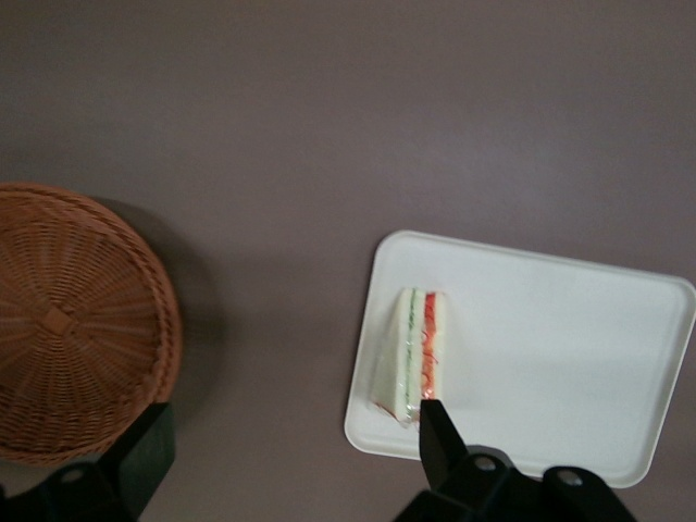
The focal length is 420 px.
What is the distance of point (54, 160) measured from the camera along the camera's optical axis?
0.45m

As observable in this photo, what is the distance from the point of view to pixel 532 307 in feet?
1.59

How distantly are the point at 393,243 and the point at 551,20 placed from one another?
0.939 feet

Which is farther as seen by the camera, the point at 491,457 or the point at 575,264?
the point at 575,264

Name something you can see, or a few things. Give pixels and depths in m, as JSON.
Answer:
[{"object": "sandwich", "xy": [412, 355], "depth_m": 0.471}, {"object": "cream tray", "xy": [566, 359], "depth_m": 0.495}, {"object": "reddish-brown wicker basket", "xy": [65, 326], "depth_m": 0.461}]

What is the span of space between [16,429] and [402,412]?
42.2 cm

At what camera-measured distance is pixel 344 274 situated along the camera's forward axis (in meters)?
0.48

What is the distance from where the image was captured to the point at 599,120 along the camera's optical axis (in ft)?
1.50

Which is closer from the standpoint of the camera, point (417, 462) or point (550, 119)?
point (550, 119)

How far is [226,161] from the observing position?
0.45 m

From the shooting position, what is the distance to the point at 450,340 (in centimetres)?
48.8

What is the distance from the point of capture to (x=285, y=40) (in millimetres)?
437

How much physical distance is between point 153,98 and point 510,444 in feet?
1.86

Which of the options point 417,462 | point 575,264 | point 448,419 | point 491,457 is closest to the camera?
point 491,457

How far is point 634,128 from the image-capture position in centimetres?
45.8

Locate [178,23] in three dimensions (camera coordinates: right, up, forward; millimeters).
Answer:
(-177, 251, 432)

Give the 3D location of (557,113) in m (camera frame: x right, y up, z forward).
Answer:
(0.223, 0.166, 0.454)

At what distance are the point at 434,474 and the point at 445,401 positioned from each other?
0.40m
